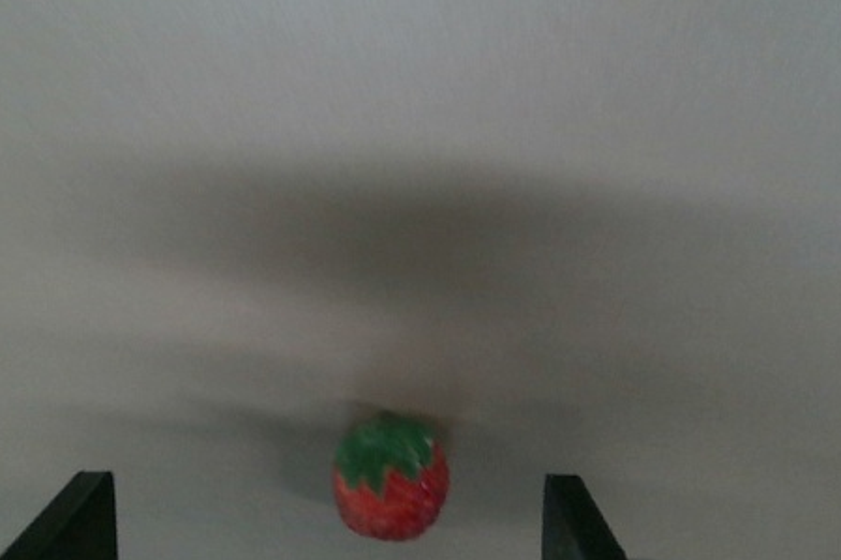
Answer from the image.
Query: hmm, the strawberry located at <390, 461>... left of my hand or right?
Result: right
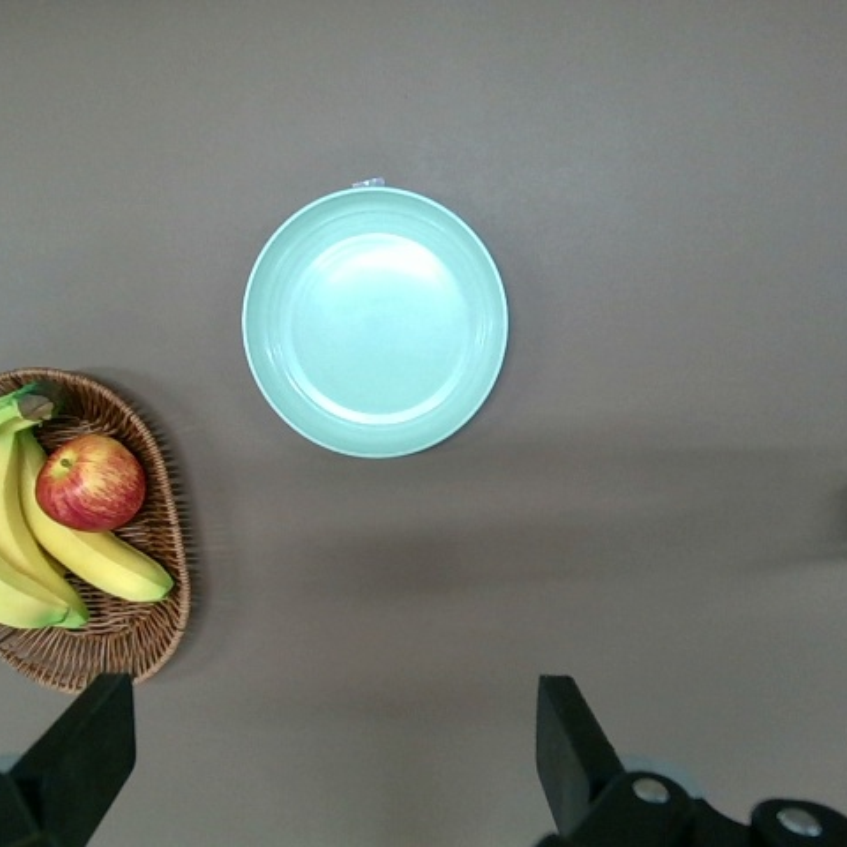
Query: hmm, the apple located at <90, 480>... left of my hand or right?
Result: left
